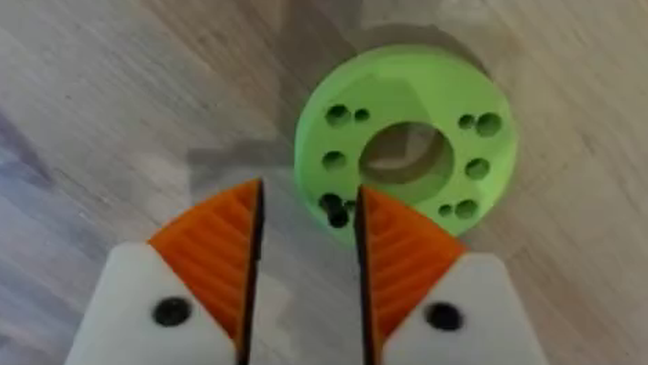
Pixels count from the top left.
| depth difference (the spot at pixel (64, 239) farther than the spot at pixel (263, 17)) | 4.3 centimetres. |
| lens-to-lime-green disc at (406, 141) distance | 21.6 centimetres. |
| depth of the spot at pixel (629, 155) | 22.9 centimetres. |
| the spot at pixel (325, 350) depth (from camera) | 27.7 centimetres. |
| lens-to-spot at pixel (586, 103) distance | 21.6 centimetres. |
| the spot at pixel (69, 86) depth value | 20.0 centimetres. |
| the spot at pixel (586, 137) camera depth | 22.4 centimetres. |
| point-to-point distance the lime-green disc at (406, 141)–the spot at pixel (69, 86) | 14.1 centimetres. |
